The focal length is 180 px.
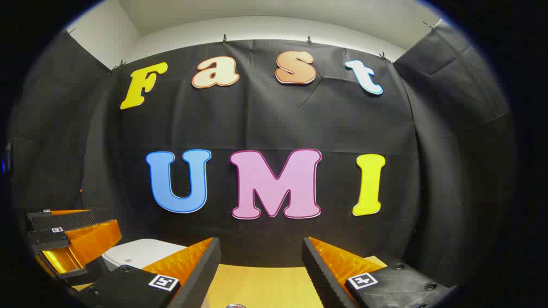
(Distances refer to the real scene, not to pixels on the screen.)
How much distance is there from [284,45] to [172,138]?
31.40 inches

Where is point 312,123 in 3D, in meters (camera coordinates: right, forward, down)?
(0.161, 0.688, -0.143)

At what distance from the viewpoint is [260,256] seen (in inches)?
25.11

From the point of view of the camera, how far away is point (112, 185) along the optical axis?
0.524 m

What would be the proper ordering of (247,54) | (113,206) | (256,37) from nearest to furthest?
1. (113,206)
2. (247,54)
3. (256,37)

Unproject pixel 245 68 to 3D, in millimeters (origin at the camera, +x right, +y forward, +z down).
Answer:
(-123, 718, -466)

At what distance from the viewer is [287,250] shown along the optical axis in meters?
0.638

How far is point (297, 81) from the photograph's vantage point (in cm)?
73.0

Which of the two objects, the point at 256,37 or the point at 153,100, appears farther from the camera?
the point at 256,37

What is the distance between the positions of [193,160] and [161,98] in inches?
15.91

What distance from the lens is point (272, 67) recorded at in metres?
0.736

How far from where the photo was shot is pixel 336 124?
27.29 inches

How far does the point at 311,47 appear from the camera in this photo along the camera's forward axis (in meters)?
0.782

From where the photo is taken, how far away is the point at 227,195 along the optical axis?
63.9cm

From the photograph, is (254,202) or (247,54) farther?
(247,54)

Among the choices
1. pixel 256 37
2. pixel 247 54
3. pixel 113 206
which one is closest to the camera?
pixel 113 206

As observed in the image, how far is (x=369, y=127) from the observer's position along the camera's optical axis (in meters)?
0.700

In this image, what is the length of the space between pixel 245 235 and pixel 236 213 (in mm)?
123

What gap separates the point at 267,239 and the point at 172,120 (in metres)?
0.721

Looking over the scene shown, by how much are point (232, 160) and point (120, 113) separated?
0.688 metres

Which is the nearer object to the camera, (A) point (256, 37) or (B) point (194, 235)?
(B) point (194, 235)

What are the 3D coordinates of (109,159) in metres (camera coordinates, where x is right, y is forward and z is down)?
(-0.775, 0.536, 0.008)

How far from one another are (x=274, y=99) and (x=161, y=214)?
30.61 inches
